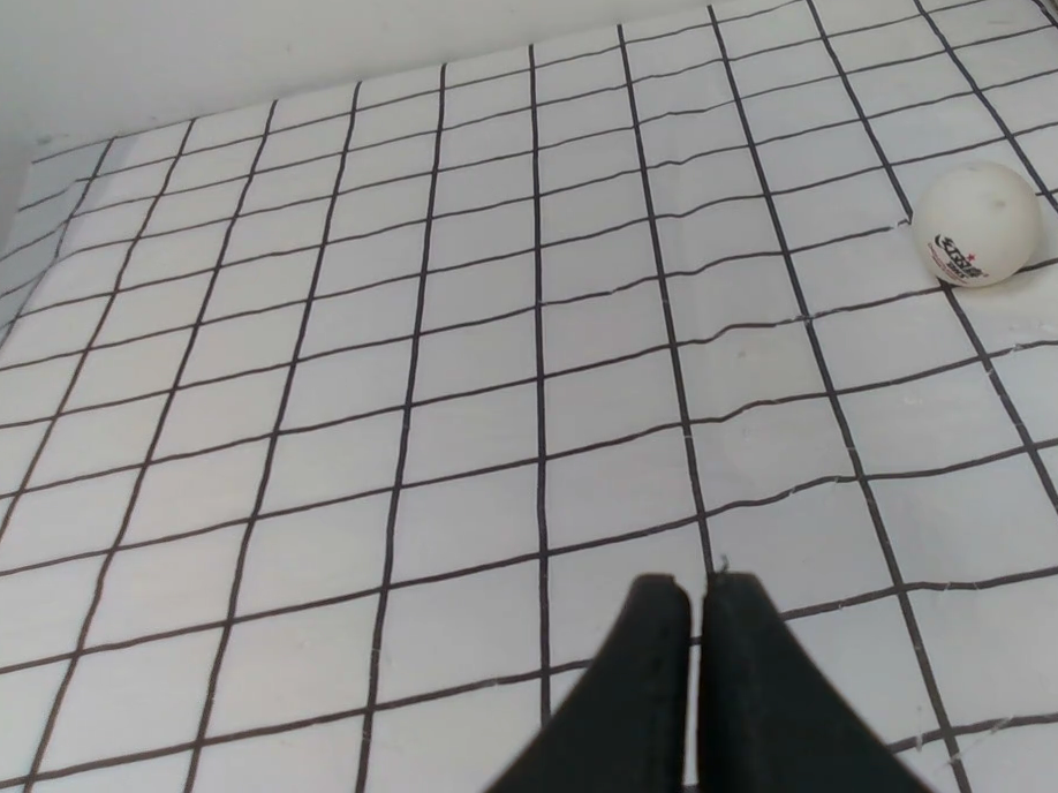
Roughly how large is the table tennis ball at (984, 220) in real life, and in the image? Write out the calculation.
Real size ≈ 3.8 cm
Endpoints: (920, 253), (1034, 196)
Size in the image = √((1034 - 920)² + (253 - 196)²) = 127 px
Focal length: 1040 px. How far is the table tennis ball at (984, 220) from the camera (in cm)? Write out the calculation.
Distance from the camera = focal length · real size / size in the image = 1040 · 3.8 / 127 = 31.1 cm
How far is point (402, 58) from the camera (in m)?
0.547
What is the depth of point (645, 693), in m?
0.087
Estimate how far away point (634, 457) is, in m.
0.316
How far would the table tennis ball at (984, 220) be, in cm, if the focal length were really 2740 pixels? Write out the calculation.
Distance from the camera = focal length · real size / size in the image = 2740 · 3.8 / 127 = 82.0 cm
